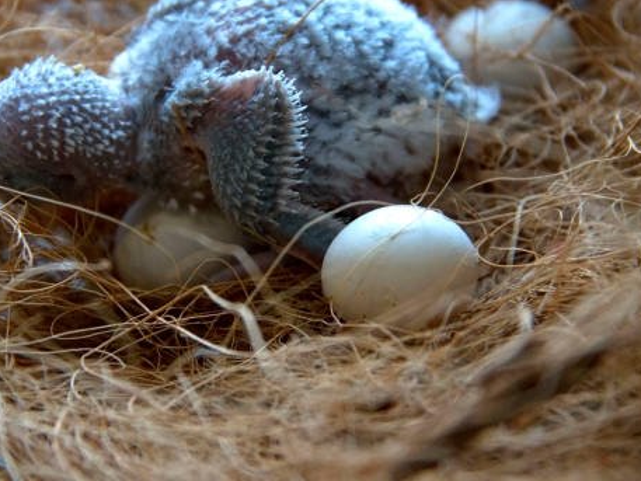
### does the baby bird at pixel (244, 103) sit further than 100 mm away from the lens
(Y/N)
Y.

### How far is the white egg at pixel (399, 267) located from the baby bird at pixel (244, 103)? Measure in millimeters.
Approx. 28 mm.

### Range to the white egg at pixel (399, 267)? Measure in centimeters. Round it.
Approx. 16 cm.

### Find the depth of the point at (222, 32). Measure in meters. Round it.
Approx. 0.18 m.

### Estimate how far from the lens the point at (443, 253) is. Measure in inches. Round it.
Approx. 6 in.

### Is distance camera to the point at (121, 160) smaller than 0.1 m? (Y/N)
N.

